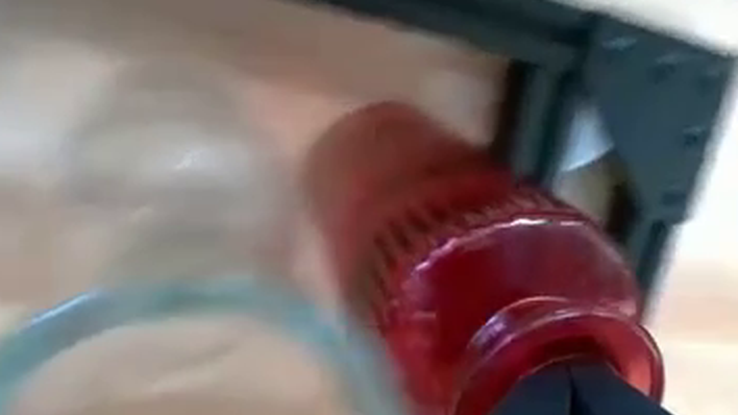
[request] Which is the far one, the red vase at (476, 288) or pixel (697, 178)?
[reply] Probably pixel (697, 178).
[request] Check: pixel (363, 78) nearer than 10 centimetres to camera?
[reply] No.
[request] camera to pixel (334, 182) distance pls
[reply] It's roughly 19.8 centimetres from the lens.
